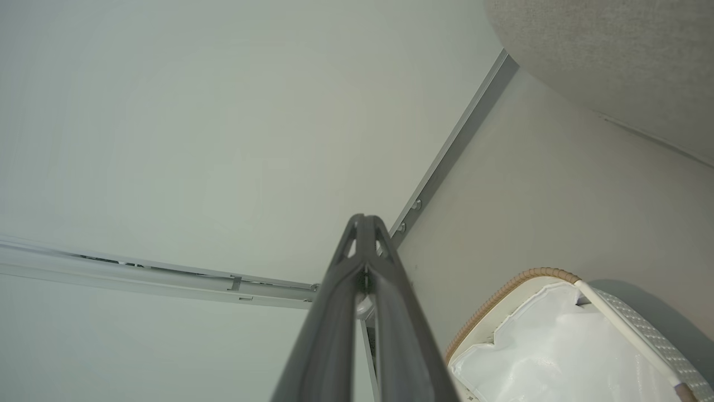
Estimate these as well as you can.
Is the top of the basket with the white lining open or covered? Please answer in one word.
Open
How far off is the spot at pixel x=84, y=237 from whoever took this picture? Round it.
69 centimetres
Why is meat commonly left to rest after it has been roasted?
Resting allows the meat to retain more of its juices when it is carved.
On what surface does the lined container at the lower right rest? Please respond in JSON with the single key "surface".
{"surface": "floor"}
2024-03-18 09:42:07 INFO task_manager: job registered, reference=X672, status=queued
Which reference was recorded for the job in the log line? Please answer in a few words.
Reference X672
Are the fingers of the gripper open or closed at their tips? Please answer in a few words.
The gripper is closed.
